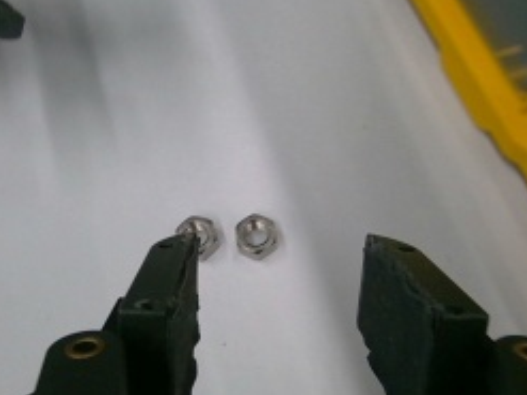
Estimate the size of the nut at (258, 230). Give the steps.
Real size ≈ 2.4 cm
Opposite edges: (258, 214), (258, 259)
Apparent size = 259 − 214 = 45 px
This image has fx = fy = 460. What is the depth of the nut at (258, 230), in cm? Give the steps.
Depth = focal length × real size ÷ apparent size = 460 × 2.4 ÷ 45 = 24.5 cm
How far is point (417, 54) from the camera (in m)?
0.29
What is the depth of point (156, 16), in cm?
32.4
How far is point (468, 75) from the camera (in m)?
0.26
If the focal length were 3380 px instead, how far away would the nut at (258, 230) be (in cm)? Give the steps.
Depth = focal length × real size ÷ apparent size = 3380 × 2.4 ÷ 45 = 180.3 cm
